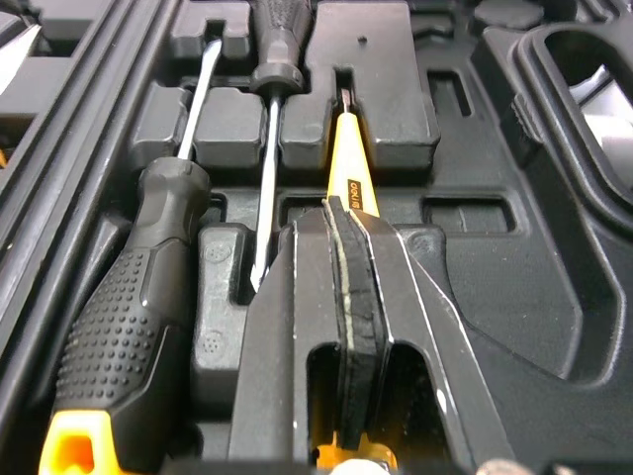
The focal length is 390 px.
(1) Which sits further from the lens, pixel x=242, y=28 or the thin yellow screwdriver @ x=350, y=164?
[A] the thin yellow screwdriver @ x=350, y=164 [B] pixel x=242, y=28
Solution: [B] pixel x=242, y=28
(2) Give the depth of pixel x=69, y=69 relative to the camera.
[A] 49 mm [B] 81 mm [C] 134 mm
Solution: [C] 134 mm
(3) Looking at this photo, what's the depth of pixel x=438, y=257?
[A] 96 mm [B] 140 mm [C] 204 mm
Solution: [A] 96 mm
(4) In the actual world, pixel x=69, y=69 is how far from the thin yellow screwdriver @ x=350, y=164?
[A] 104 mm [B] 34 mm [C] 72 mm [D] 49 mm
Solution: [A] 104 mm
